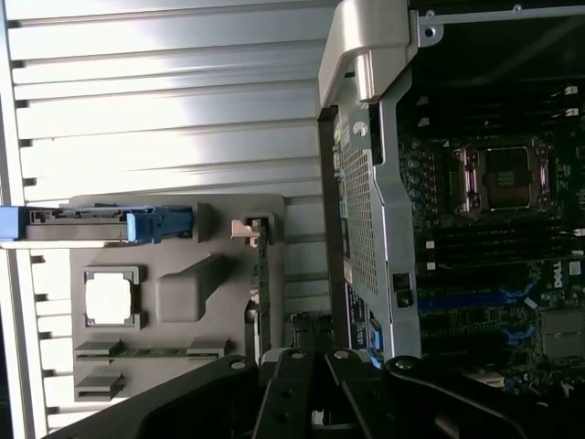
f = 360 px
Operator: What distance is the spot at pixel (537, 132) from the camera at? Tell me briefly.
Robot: I'd estimate 13.8 inches.
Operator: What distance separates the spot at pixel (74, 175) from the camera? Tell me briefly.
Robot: Around 14.5 inches.
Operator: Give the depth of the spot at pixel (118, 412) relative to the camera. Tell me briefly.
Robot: 3.1 inches or so.
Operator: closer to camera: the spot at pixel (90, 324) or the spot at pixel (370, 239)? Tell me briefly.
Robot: The spot at pixel (370, 239), I think.
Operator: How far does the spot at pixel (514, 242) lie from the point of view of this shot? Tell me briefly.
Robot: Approximately 13.9 inches.
